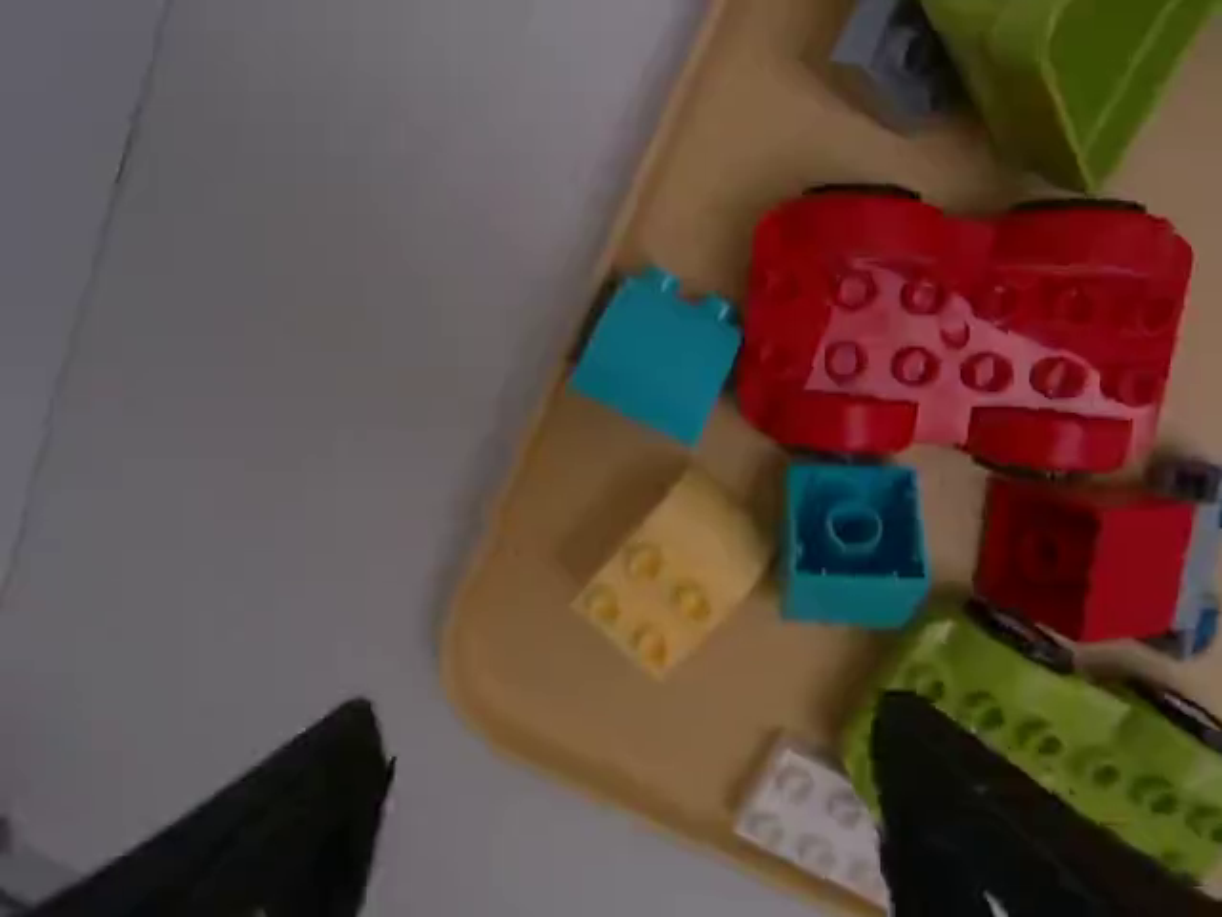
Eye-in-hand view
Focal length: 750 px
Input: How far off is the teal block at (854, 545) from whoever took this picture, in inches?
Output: 7.1in or so.
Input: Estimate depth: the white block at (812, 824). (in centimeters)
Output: About 21.5cm from the camera.
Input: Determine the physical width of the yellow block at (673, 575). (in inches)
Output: Roughly 1.3in.
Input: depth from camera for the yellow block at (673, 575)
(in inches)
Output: Estimated at 7.6in.
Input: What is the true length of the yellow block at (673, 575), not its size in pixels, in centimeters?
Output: close to 4.9cm
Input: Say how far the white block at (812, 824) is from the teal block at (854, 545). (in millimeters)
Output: About 91mm.
